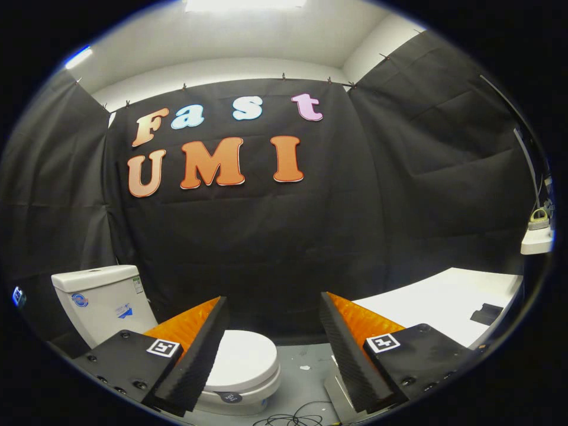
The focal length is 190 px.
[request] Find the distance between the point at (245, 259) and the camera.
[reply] Roughly 1082 mm.
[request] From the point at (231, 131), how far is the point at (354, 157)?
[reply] Roughly 823 mm.
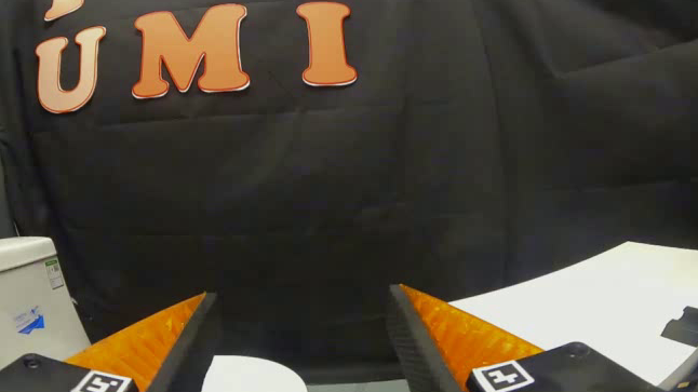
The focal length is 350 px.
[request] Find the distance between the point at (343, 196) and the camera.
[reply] Roughly 1120 mm.
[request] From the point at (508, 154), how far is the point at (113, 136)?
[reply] Roughly 1373 mm.
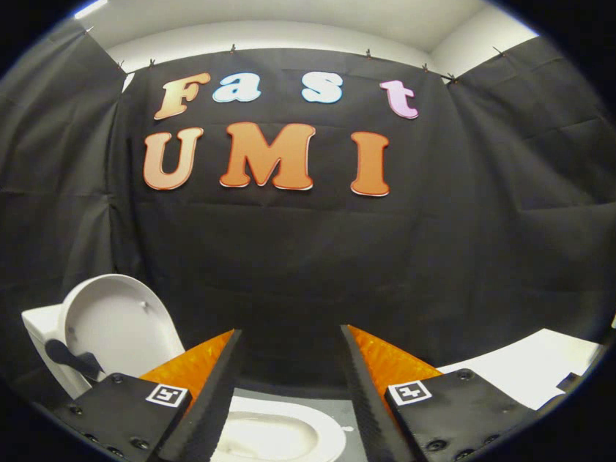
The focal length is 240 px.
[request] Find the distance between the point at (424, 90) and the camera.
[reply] Roughly 1011 mm.
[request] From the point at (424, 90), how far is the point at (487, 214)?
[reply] Roughly 880 mm.
